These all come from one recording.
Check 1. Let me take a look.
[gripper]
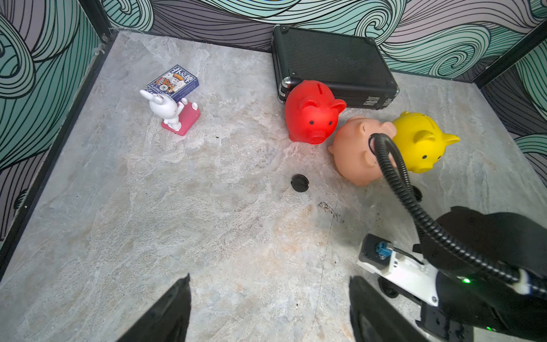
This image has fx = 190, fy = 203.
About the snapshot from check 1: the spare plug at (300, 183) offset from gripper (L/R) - 6.0 cm right.
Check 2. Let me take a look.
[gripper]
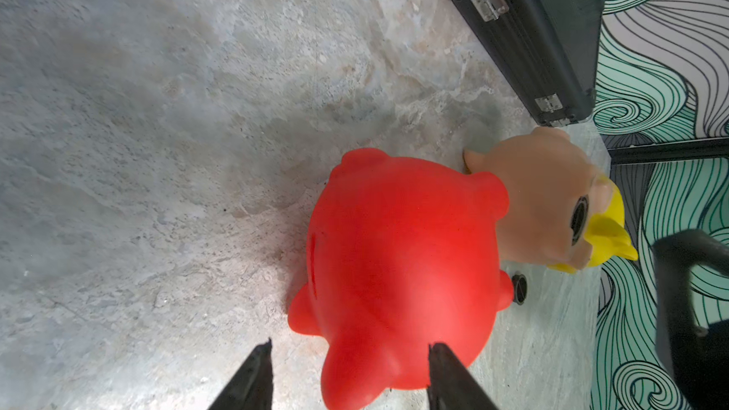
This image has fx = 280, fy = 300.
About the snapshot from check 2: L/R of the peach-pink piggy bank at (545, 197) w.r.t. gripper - Right.
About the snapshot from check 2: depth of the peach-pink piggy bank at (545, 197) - 23.3 cm.
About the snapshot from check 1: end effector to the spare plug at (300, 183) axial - 26.5 cm.
